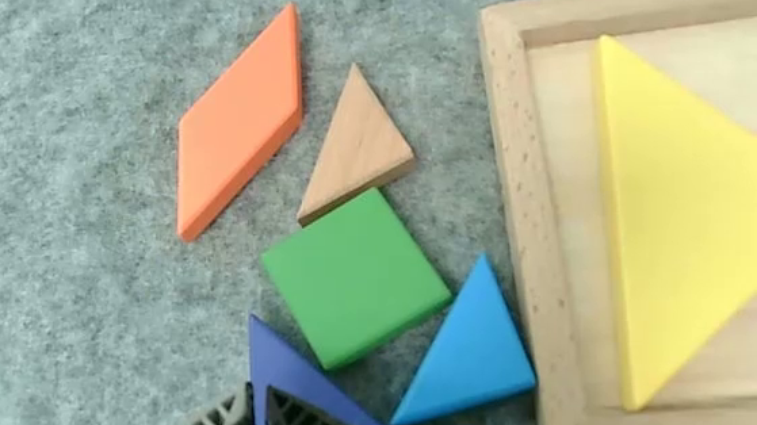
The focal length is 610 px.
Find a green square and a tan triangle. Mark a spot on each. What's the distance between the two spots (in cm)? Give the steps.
Green square: at (355, 279), depth ≈ 14.9 cm
Tan triangle: at (367, 153), depth ≈ 16.1 cm
Offset in the image plane ≈ 3.3 cm
Depth offset = 16.1 − 14.9 = 1.2 cm
Distance = √(offset in the image plane² + depth offset²) = √(3.3² + 1.2²) = 3.5 cm
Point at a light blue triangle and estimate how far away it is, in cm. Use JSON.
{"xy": [476, 363], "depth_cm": 13.7}
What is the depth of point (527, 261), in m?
0.14
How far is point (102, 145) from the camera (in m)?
0.18
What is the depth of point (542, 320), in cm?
14.1
